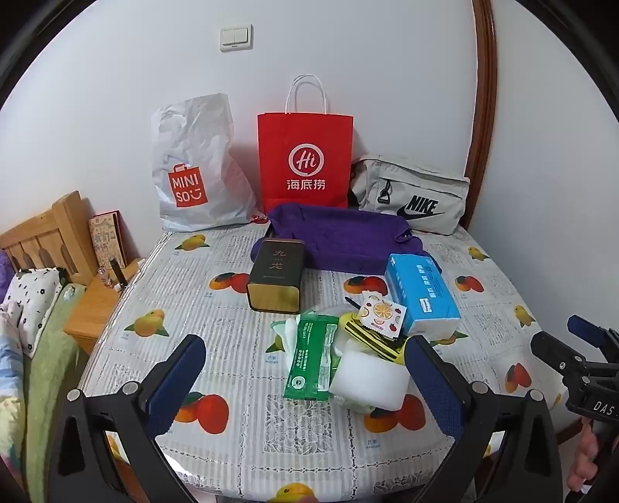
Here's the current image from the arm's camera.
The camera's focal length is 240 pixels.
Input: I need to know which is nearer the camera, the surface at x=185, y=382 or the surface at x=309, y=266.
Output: the surface at x=185, y=382
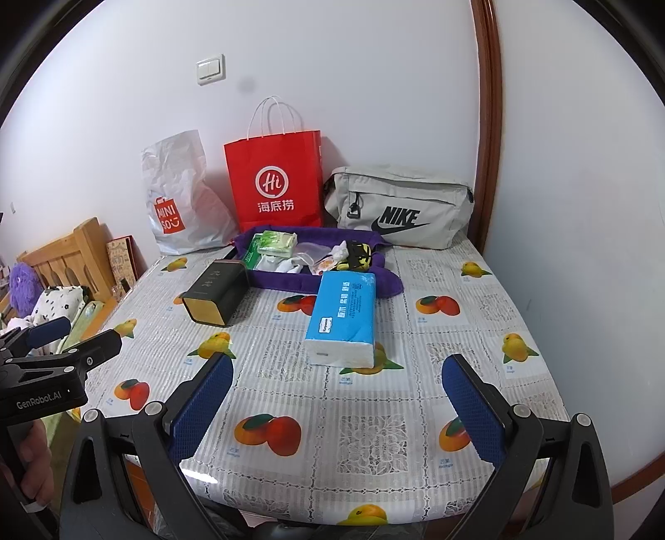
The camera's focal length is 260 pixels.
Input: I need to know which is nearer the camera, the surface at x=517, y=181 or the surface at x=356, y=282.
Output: the surface at x=356, y=282
